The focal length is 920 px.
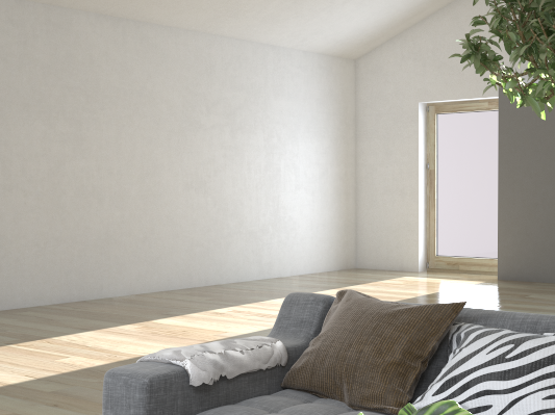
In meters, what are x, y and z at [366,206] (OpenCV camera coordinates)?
(1.17, -0.01, 12.20)

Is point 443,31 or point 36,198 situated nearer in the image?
point 36,198

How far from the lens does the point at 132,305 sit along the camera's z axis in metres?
8.60

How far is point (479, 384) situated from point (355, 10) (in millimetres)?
8730

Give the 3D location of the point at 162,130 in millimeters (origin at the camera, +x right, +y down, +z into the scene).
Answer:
(-1186, -798, 9740)

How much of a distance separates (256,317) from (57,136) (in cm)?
268

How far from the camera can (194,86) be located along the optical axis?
33.0 ft

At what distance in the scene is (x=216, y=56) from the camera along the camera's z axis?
406 inches

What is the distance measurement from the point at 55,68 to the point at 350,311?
6434mm

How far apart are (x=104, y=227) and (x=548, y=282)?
4.87 metres

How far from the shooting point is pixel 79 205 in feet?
29.4

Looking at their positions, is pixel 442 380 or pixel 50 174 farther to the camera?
pixel 50 174

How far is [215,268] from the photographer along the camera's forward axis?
10329 millimetres

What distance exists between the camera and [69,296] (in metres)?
8.87

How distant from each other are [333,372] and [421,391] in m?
0.28

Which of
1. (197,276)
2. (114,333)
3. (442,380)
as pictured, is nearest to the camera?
(442,380)

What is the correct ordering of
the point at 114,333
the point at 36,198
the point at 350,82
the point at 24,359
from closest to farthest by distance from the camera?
the point at 24,359, the point at 114,333, the point at 36,198, the point at 350,82

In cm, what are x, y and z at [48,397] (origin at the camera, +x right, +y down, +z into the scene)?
(-117, 98, 480)

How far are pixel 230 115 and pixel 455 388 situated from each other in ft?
26.9

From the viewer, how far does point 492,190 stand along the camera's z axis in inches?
441

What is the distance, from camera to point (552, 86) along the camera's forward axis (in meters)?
2.99

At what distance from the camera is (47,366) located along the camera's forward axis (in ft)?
18.5

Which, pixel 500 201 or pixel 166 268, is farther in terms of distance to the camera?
pixel 500 201
